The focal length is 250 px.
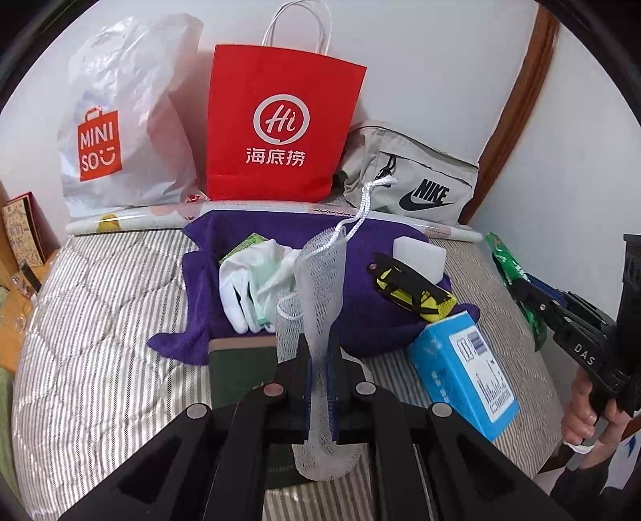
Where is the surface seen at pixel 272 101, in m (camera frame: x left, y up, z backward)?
(0.065, 0.255, -0.285)

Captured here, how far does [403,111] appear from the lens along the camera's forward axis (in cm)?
42.9

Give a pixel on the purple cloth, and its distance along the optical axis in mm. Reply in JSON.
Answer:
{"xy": [361, 317], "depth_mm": 294}

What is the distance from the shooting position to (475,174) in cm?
46.8

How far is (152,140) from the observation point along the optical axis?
0.23 m

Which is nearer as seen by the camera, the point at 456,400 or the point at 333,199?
the point at 456,400

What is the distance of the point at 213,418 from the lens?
6.4cm

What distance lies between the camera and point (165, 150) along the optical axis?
0.873 ft

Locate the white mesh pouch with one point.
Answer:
(321, 297)

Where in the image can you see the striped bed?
[104,321]

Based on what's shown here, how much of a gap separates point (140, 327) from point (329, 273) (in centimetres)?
24.0

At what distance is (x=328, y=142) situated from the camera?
35.9cm

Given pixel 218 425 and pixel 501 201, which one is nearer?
pixel 218 425

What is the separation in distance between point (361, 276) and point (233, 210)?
0.674 ft

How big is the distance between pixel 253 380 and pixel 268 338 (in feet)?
0.13

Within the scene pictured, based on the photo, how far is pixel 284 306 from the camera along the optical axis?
0.13 metres

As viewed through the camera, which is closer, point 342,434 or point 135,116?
point 342,434

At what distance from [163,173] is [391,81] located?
462mm

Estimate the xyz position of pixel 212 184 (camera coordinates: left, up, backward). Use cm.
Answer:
(17.7, 16.0, -37.1)

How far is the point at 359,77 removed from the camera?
0.28 m
